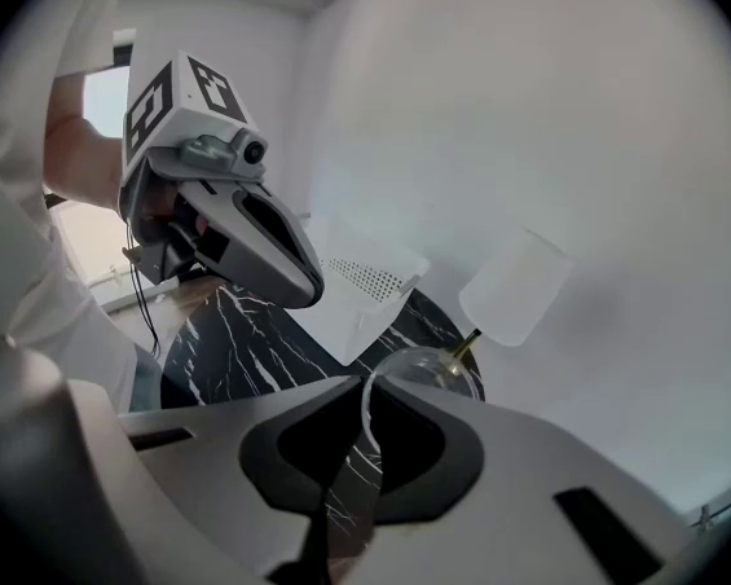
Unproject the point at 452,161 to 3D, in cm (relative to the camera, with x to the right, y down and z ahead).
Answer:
(25.1, -38.2, 47.1)

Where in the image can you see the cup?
(422, 365)

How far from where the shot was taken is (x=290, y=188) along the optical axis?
4.070 feet

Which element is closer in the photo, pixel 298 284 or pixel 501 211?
pixel 298 284

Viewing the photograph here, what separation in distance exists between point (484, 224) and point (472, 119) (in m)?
0.301

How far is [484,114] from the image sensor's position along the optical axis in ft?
1.152

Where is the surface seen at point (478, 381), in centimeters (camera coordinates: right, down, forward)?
(30.3, 24.5, 46.3)

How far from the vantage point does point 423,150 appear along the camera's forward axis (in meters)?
0.519

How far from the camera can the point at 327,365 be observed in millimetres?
430

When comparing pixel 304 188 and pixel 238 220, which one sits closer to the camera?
pixel 238 220

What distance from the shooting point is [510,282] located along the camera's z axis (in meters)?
0.270

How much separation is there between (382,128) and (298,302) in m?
0.781

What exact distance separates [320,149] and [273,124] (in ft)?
1.969

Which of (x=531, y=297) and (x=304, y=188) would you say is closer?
(x=531, y=297)

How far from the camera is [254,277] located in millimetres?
97

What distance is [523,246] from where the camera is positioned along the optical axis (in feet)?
0.822

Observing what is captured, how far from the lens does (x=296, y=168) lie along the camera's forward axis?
1.108 m

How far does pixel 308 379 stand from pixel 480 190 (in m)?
0.639
